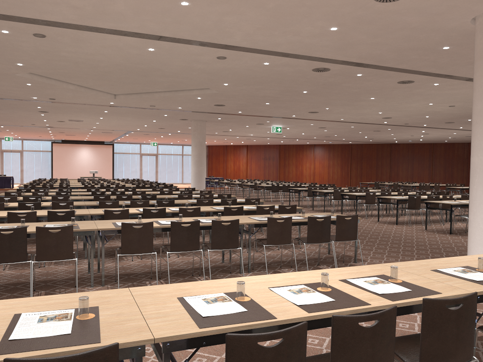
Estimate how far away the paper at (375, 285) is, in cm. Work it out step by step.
Opposite edges: (347, 279), (411, 290)
Actual span ≈ 48.2 cm
Span in pixels = sqrt((411 - 347)^2 + (290 - 279)^2) = 65 px
Focal length ≈ 420 px
Distance from the camera = focal length * actual span / span in pixels = 420 * 48.2 / 65 = 311.4 cm
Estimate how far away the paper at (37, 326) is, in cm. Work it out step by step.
Opposite edges: (9, 339), (74, 309)
Actual span ≈ 39.4 cm
Span in pixels = sqrt((74 - 9)^2 + (339 - 309)^2) = 72 px
Distance from the camera = focal length * actual span / span in pixels = 420 * 39.4 / 72 = 229.8 cm
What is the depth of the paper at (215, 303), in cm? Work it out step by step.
Opposite edges: (183, 297), (247, 310)
Actual span ≈ 41.0 cm
Span in pixels = sqrt((247 - 183)^2 + (310 - 297)^2) = 65 px
Distance from the camera = focal length * actual span / span in pixels = 420 * 41.0 / 65 = 264.9 cm
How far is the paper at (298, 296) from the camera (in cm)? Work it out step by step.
Opposite edges: (269, 288), (334, 300)
Actual span ≈ 45.1 cm
Span in pixels = sqrt((334 - 269)^2 + (300 - 288)^2) = 66 px
Distance from the camera = focal length * actual span / span in pixels = 420 * 45.1 / 66 = 287.0 cm
